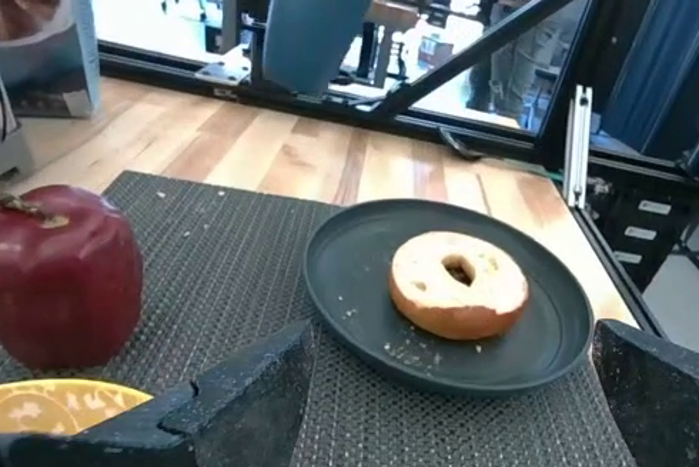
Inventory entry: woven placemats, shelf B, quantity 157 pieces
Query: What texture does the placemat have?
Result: A woven texture
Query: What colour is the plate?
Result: The plate is dark grey.
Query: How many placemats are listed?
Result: 157 pieces
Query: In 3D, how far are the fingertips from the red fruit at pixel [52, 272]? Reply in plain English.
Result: Straight-line range from the fingertips to the red fruit at pixel [52, 272]: 16.9cm.
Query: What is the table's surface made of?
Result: The table has a light wooden surface.
